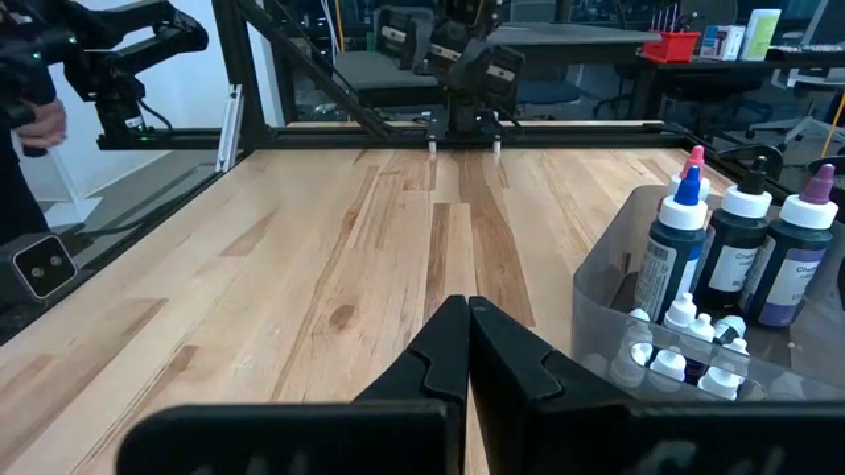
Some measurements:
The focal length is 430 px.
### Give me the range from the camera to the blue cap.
About 0.279 metres

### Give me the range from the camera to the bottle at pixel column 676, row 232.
About 0.282 metres

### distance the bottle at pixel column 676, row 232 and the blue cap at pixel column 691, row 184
About 0.033 metres

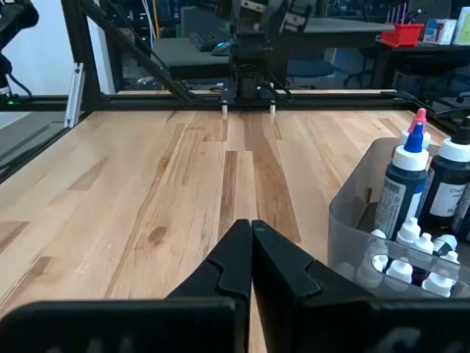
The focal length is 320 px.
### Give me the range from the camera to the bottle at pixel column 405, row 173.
About 0.281 metres

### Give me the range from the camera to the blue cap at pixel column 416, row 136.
About 0.279 metres

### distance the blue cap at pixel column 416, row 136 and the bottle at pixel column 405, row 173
About 0.033 metres

